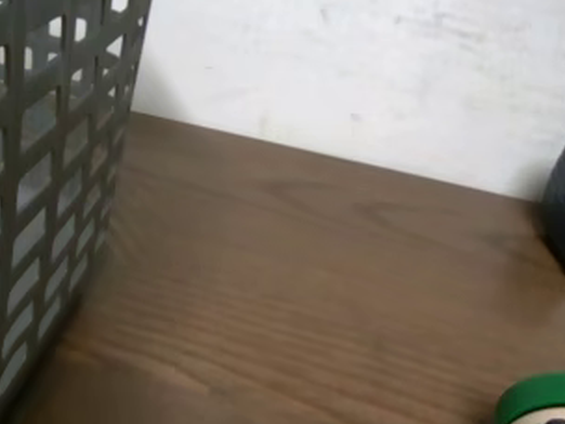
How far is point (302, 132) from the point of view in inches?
24.44

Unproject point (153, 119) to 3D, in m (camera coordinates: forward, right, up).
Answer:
(0.619, -0.134, 0.094)

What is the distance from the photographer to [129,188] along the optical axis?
0.487m

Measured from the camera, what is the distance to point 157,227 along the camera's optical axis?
0.445m

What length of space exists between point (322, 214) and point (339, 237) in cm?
3.5

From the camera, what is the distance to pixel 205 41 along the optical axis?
0.590m

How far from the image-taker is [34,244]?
22.5 centimetres

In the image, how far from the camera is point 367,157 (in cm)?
62.7

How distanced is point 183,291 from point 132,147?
0.213m

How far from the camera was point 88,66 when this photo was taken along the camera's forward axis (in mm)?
229

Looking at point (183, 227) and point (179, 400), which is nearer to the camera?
point (179, 400)

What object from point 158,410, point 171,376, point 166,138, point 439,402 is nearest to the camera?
point 158,410

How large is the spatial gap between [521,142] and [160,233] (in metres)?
0.369

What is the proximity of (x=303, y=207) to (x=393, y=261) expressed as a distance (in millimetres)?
91

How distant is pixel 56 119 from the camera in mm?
212

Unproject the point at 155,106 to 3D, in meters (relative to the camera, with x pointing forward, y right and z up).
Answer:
(0.624, -0.133, 0.108)

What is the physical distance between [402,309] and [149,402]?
0.194 m

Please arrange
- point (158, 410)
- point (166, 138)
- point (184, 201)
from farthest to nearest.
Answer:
point (166, 138) > point (184, 201) > point (158, 410)

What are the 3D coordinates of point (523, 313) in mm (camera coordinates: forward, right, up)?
(450, 175, -74)

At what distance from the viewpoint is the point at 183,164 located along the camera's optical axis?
544mm

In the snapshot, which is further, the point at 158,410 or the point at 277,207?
the point at 277,207

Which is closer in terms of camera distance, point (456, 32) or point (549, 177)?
point (456, 32)
